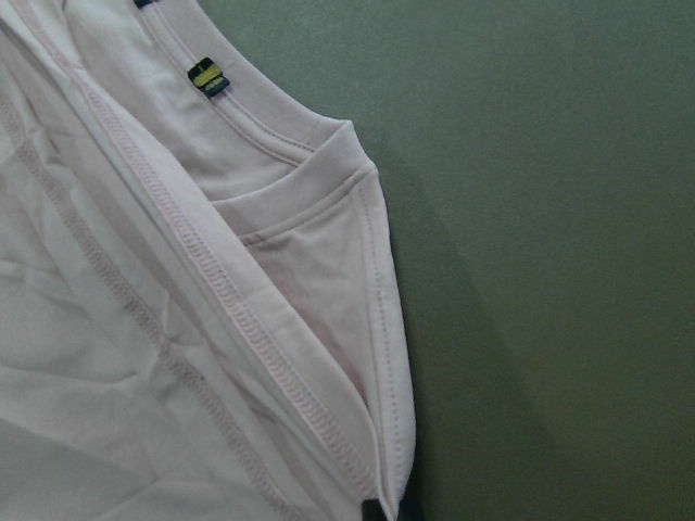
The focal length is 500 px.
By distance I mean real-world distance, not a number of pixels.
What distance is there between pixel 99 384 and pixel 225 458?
0.058 m

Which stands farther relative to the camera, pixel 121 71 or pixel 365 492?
pixel 121 71

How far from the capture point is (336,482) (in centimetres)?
17.0

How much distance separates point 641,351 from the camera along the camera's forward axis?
0.587 ft

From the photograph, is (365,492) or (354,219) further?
(354,219)

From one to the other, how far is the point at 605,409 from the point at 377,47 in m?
0.165

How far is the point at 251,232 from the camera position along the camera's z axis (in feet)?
0.651

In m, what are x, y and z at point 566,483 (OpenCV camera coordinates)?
(0.075, 0.078, 0.174)

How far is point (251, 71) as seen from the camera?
0.693ft

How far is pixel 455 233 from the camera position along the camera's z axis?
0.193 m

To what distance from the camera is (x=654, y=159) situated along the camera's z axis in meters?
0.191

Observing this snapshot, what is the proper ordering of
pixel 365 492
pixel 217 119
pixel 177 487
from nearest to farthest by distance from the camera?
1. pixel 365 492
2. pixel 177 487
3. pixel 217 119

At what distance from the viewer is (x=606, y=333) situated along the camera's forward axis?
18.1 cm

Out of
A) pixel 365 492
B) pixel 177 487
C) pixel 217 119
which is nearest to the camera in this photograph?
pixel 365 492

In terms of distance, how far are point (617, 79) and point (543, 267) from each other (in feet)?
0.267

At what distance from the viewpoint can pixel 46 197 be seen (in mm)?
205

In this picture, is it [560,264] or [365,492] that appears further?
[560,264]

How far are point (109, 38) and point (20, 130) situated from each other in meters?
0.055

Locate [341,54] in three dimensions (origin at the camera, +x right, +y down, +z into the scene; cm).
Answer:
(-0.3, -8.5, 21.0)

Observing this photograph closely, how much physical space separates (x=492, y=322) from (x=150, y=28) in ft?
0.620

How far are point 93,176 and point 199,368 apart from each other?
0.298 feet

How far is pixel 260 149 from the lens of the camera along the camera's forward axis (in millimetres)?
205

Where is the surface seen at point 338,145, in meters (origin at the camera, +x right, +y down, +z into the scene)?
(-0.004, -0.045, 0.201)
